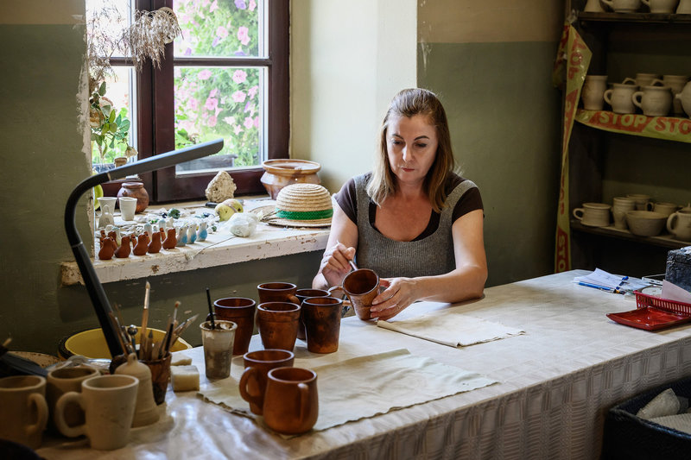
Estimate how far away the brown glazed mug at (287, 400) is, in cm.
139.7
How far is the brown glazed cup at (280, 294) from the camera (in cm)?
188.7
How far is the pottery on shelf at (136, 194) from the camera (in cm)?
309.4
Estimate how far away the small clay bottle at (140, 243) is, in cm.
263.5
